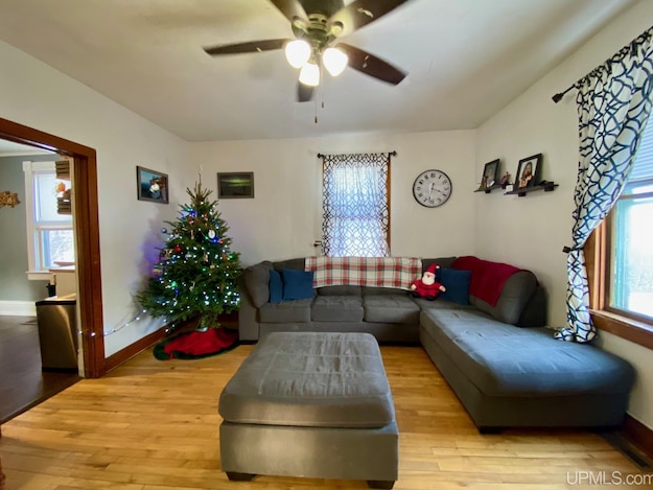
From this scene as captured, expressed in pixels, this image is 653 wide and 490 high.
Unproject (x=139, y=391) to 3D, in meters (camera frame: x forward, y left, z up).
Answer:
(2.26, 1.53, -1.20)

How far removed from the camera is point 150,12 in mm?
1588

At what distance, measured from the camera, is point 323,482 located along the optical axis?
4.72 feet

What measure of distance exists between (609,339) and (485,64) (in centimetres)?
217

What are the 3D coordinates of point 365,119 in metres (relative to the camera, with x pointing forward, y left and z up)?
(3.21, -0.46, 1.48)

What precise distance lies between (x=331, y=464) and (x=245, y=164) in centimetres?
368

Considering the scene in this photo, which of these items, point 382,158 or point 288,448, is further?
point 382,158

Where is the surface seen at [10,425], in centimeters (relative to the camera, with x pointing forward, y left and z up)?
(187, 213, -122)

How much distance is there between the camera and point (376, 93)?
2.57 metres

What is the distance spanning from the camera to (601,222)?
1.83 meters

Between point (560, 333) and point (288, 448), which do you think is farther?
point (560, 333)

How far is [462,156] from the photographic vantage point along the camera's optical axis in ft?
12.1

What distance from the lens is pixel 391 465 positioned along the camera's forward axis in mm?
1337

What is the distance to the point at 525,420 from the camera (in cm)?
169

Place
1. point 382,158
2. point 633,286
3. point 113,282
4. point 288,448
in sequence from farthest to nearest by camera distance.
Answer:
point 382,158 → point 113,282 → point 633,286 → point 288,448

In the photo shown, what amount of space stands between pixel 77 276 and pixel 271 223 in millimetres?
2188

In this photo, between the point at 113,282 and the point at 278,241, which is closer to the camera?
the point at 113,282

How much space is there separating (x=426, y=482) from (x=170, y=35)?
3.03 metres

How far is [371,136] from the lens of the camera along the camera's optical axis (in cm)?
379

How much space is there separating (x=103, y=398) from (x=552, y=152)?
420cm

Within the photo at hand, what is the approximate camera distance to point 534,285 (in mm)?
2359

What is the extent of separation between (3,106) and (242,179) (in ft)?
7.76

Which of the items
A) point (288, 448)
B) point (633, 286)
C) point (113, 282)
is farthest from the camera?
point (113, 282)
